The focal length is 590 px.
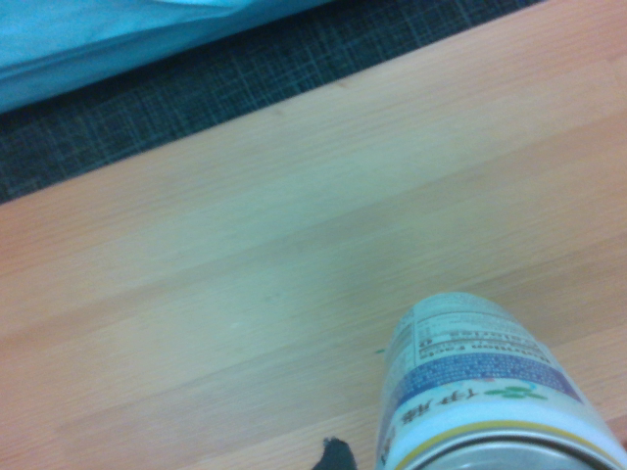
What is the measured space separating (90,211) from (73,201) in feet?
0.034

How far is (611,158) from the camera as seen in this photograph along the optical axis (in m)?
0.295

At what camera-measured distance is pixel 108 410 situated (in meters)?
0.306

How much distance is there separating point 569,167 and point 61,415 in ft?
0.936

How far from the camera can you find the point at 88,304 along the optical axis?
1.010 ft

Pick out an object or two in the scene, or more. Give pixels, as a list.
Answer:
- can (478,392)

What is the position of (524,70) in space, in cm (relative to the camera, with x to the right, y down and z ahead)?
(10.4, -7.9, 29.7)

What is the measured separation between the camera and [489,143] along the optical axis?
0.298 meters

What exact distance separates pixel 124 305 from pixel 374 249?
0.431 ft

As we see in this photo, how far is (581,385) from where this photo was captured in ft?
0.963

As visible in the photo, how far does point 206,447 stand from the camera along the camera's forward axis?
0.303 meters

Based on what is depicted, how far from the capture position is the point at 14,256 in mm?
310

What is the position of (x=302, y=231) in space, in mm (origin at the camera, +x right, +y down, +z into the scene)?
(-6, 1, 303)

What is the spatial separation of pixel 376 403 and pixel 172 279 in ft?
0.398

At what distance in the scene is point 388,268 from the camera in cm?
30.0
